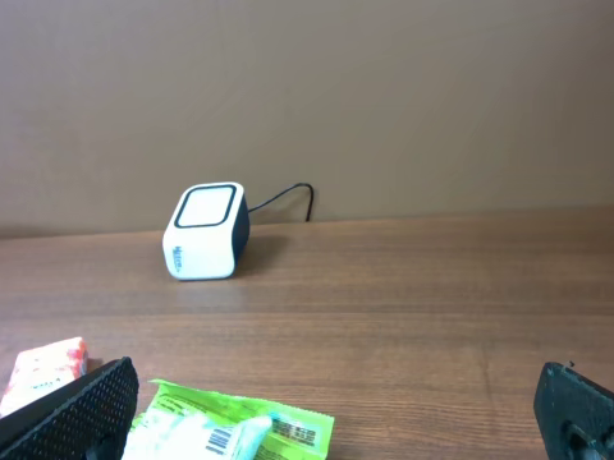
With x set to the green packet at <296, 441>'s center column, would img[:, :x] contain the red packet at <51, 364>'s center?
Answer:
yes
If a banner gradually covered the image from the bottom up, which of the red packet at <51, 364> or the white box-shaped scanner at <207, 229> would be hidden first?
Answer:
the red packet
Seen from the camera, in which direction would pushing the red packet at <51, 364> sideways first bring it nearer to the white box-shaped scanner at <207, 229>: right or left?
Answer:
right
